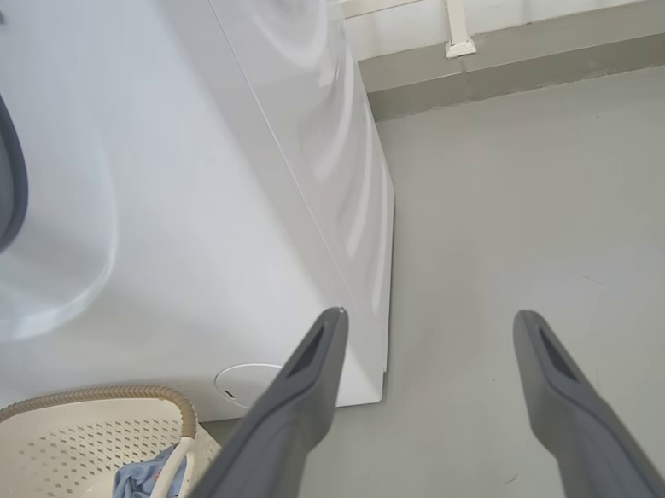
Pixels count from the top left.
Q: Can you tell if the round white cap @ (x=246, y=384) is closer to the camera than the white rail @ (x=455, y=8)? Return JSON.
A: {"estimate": true}
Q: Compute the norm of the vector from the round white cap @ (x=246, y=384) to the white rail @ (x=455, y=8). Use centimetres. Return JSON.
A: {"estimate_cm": 85.4}
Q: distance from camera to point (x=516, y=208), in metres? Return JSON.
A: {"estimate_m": 0.614}
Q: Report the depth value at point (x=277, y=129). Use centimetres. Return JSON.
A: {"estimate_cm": 30.1}
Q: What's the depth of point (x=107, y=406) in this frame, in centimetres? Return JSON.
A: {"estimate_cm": 46.8}
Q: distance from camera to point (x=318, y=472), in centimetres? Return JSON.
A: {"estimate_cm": 44.1}
